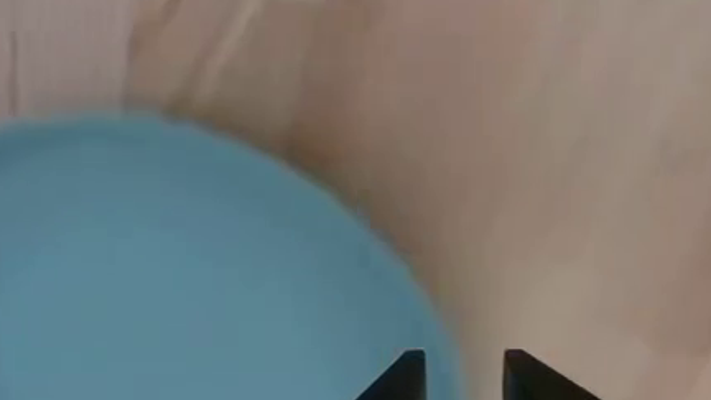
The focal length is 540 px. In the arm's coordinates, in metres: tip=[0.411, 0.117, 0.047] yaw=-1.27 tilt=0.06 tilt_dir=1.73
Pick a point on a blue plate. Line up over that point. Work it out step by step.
Blue plate: pixel (157, 308)
Going straight down, the gripper lands at: (468, 283)
Offset right in the image ≈ -0.100 m
Offset up in the image ≈ -0.014 m
Image right, in the arm's axes = (cos(yaw), sin(yaw)) = (cos(-1.27), sin(-1.27)) = (0.296, -0.955)
Image up, in the arm's axes = (-sin(yaw), cos(yaw)) = (0.955, 0.296)
Move = offset right × image right + offset up × image up = -0.100 × (0.296, -0.955) + (-0.014) × (0.955, 0.296) = (-0.043, 0.091) m
New position = tip + move = (0.411, 0.117) + (-0.043, 0.091) = (0.368, 0.208) m
Distance to move = √((-0.043)² + 0.091²) = 0.101 m
Lined up to begin with (within 0.02 m)? 0.101 ≥ 0.02, so no
